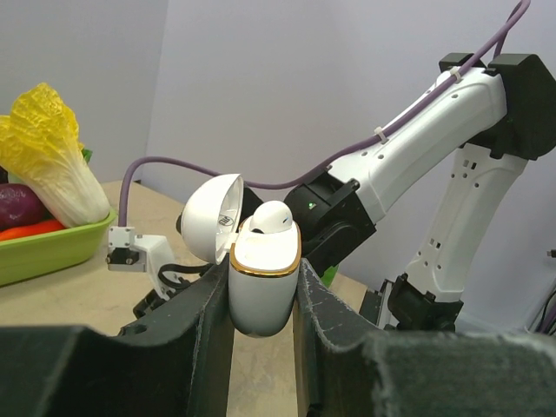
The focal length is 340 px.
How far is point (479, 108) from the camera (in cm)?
32.0
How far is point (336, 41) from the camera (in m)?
0.716
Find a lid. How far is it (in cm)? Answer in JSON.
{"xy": [211, 213], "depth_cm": 10.6}
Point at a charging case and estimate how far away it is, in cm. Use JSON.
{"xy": [265, 261], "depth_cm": 10.3}
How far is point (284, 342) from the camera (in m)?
0.501
